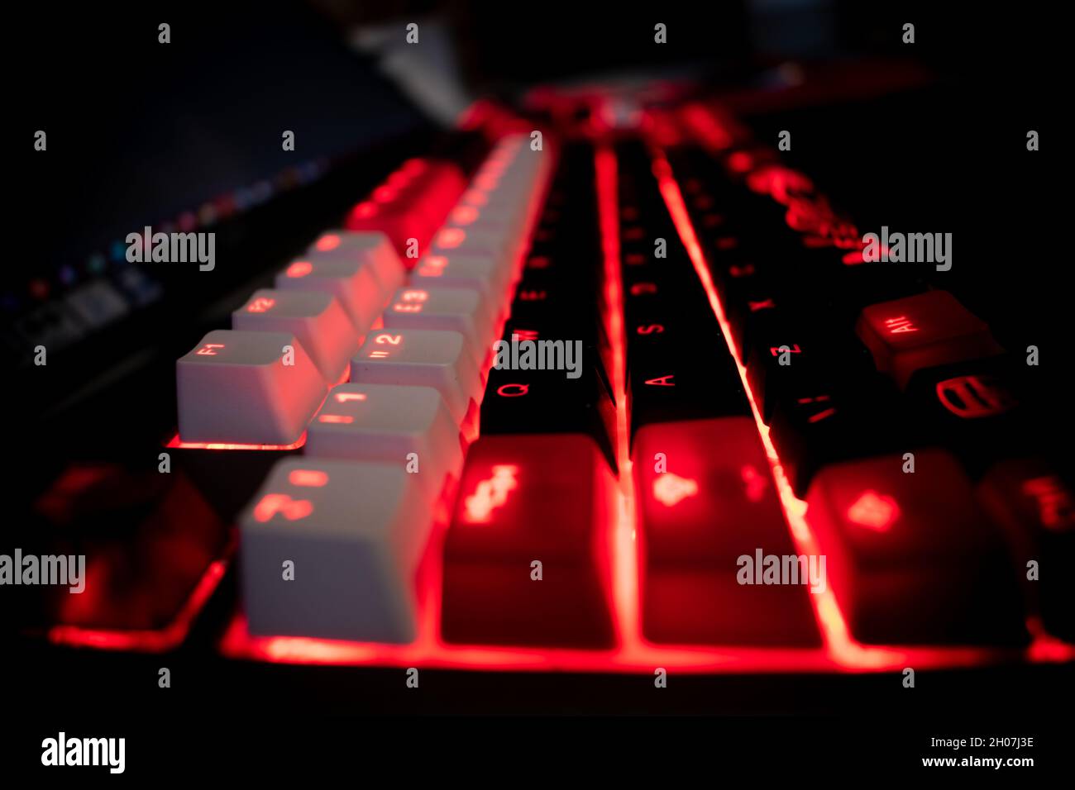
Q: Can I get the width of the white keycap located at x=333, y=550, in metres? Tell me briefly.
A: It measures about 0.021 metres.
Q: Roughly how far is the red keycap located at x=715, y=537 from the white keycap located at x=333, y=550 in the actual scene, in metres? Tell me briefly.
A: It comes to 0.037 metres.
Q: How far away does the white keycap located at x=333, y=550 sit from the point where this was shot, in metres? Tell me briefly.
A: It's roughly 0.075 metres from the lens.
